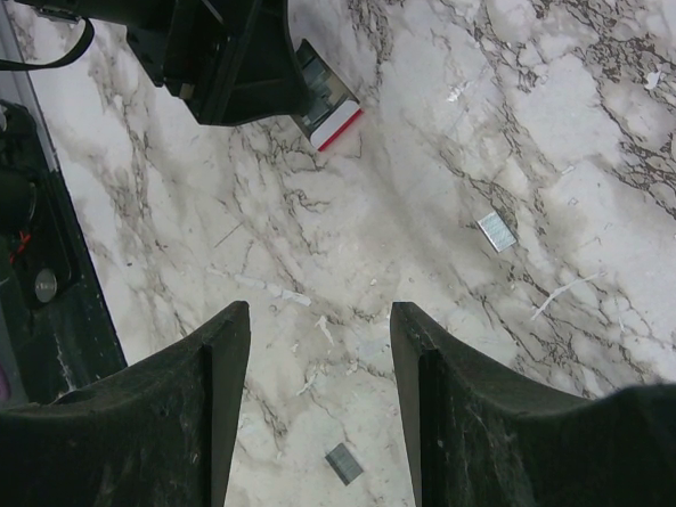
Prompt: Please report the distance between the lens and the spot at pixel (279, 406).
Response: 30.0 cm

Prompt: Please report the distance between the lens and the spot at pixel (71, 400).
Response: 7.3 cm

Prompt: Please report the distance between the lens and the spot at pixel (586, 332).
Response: 22.6 cm

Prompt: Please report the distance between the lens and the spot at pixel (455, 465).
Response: 7.3 cm

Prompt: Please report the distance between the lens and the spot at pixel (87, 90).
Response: 40.5 cm

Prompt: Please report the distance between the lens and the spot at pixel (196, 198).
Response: 34.1 cm

